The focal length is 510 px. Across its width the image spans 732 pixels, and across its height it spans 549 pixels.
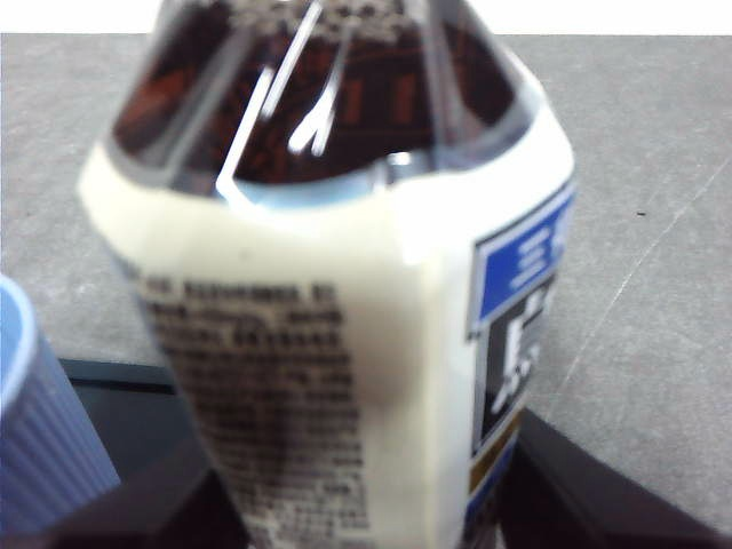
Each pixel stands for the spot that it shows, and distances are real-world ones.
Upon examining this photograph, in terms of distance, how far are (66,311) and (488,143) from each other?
26.9 cm

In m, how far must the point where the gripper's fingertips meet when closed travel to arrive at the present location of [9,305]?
0.094

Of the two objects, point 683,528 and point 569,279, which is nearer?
point 683,528

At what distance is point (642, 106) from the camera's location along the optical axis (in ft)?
1.336

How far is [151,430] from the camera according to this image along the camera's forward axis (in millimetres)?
213

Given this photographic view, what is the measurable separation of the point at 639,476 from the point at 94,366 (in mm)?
237

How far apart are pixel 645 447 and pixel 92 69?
52.1 centimetres

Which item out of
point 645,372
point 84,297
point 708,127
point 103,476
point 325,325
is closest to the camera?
point 325,325

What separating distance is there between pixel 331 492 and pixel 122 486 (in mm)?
36

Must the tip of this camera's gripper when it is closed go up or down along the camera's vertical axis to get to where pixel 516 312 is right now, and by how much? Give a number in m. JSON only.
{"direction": "up", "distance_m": 0.025}

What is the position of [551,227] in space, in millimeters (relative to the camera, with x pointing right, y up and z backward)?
(21, 6, -63)

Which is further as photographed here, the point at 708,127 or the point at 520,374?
the point at 708,127

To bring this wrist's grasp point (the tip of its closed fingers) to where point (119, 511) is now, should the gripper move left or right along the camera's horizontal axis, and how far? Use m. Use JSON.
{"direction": "left", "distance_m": 0.036}

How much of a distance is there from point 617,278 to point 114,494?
10.31 inches

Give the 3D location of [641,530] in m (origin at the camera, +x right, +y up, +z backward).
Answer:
(0.034, -0.033, -0.067)

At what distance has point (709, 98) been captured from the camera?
1.362 feet

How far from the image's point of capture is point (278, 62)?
0.058 m

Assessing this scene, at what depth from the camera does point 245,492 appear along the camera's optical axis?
6.9 cm

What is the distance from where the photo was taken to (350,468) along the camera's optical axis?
2.45 inches

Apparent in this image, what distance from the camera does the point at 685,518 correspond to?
0.227 feet

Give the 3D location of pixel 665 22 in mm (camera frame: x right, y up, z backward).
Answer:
(282, 244, -502)

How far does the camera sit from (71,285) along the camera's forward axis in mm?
277

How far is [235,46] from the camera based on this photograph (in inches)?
2.34

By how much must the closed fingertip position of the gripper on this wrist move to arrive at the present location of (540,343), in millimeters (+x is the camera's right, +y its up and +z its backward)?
(78, -4, -123)

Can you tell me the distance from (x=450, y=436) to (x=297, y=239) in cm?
3.2

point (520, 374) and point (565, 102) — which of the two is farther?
point (565, 102)

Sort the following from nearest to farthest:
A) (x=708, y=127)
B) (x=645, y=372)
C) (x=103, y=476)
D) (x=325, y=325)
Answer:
(x=325, y=325), (x=103, y=476), (x=645, y=372), (x=708, y=127)
